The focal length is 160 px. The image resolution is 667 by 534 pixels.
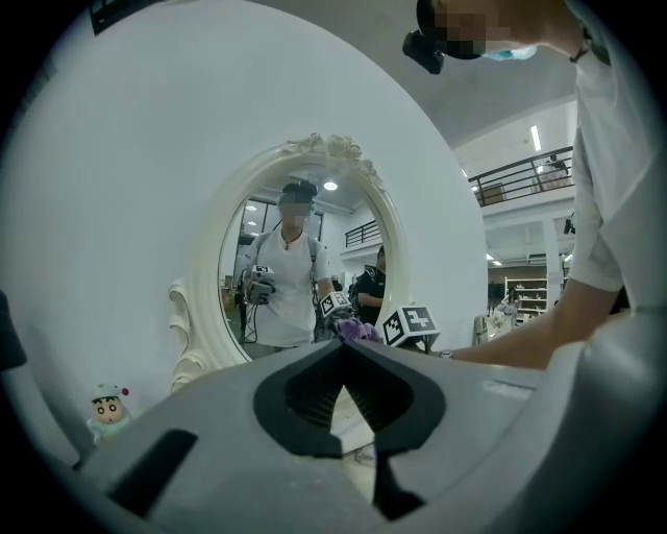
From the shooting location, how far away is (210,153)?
0.235 m

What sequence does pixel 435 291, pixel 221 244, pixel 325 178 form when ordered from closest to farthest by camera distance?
pixel 221 244 < pixel 325 178 < pixel 435 291

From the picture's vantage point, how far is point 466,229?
88.1 centimetres

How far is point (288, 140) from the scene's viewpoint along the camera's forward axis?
12.29 inches

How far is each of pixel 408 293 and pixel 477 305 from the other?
1.049 metres

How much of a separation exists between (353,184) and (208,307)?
0.467m

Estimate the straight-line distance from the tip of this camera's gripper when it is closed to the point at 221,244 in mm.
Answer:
297

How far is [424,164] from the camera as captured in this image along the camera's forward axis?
0.644m

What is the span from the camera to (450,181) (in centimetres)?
82.4

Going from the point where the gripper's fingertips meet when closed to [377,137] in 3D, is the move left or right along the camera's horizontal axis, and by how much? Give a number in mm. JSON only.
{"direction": "right", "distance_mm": 141}

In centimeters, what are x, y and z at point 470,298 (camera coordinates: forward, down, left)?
(87.4, 22.9, -90.4)

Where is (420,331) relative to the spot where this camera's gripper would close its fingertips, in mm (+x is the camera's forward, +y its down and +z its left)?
(124, 57, -130)

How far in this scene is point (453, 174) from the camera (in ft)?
2.935

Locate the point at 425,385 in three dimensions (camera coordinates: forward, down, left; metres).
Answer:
(0.052, 0.051, -0.037)

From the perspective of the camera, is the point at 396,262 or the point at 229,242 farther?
the point at 396,262

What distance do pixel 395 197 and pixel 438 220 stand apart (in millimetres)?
314

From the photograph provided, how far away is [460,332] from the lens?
76.9cm

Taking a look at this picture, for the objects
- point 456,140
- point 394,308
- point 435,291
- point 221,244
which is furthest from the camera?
point 456,140

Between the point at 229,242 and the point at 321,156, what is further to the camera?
the point at 321,156

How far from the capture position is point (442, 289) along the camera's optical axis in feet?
2.023

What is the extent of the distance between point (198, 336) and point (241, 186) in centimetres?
29.6

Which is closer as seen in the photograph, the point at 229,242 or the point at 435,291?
the point at 229,242

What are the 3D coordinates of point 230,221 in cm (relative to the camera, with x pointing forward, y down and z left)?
(28.0, -8.9, 21.7)

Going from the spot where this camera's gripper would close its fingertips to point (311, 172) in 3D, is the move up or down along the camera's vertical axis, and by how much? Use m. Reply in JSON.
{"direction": "up", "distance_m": 0.297}

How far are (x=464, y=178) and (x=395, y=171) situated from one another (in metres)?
1.144

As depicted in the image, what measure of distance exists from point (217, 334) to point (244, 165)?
1.110 ft

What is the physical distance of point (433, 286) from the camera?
568mm
